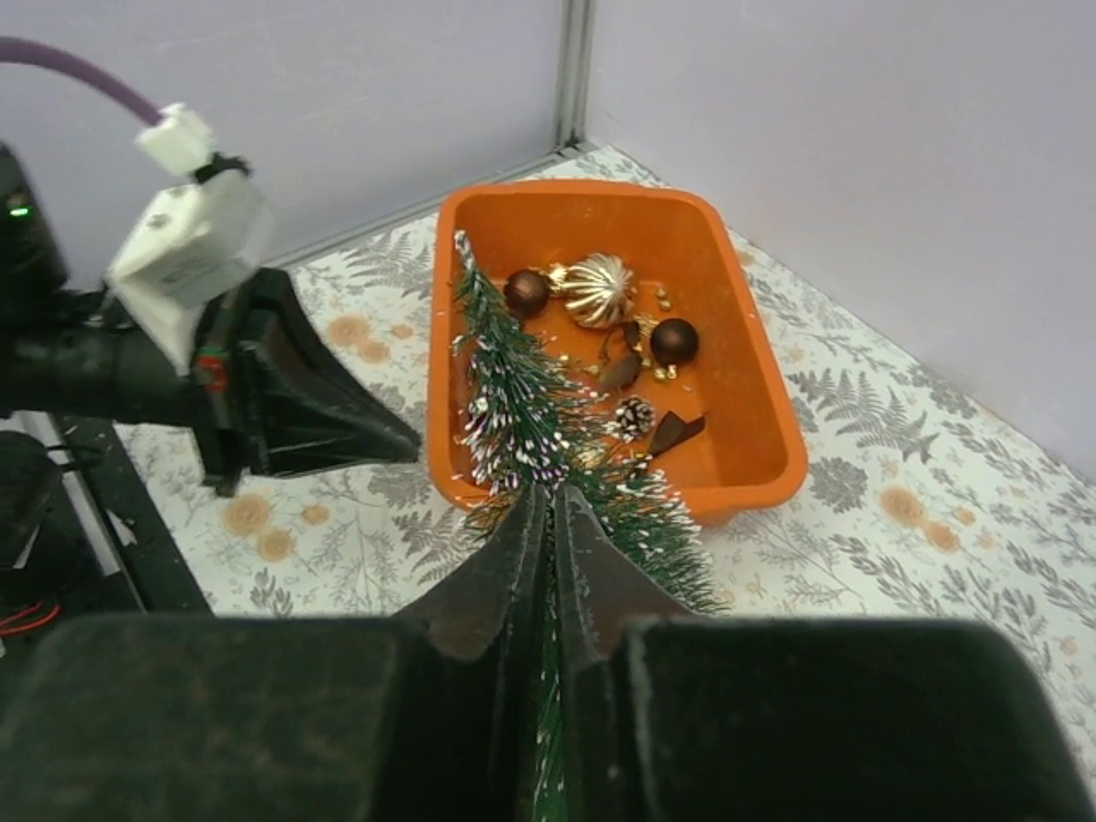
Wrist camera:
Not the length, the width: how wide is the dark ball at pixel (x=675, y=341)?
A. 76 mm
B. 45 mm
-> B.
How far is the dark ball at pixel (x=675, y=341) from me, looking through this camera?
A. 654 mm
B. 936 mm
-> A.
